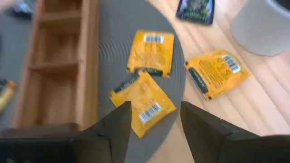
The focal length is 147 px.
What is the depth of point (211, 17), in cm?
25.6
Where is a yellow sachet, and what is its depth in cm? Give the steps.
Pixel: (144, 101)
Endpoints: (128, 82), (157, 122)
Size in pixels = √((157 - 128)² + (122 - 82)²) = 49 px
True size ≈ 7.0 cm
Depth = focal length × true size / size in pixels = 147 × 7.0 / 49 = 21.0 cm
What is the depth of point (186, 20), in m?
0.26
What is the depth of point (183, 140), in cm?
19.0
